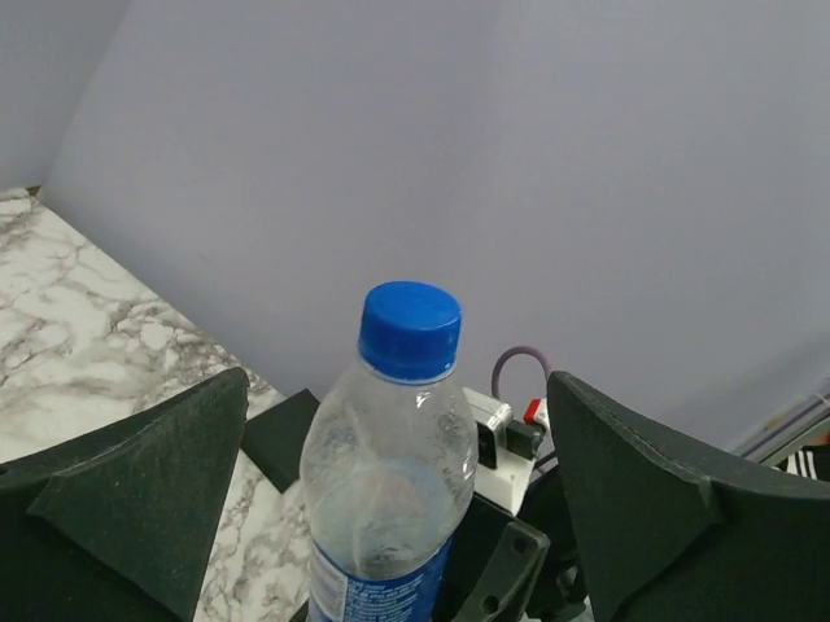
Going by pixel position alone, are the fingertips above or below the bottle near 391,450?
above

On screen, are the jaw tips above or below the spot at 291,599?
above

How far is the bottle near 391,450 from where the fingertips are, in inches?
0.9

